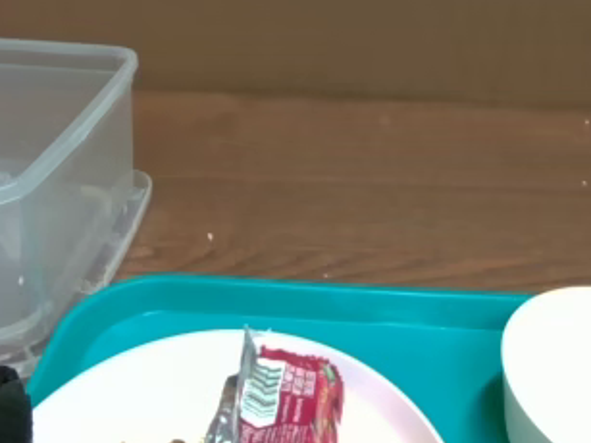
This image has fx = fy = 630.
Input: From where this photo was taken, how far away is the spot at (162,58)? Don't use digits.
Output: Sixty centimetres
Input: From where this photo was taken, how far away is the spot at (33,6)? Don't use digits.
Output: Fifty-seven centimetres
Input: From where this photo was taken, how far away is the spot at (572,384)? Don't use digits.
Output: Thirty-one centimetres
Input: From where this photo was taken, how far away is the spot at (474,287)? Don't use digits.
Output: Thirty-eight centimetres
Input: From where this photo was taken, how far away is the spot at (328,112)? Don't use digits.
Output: Fifty-eight centimetres
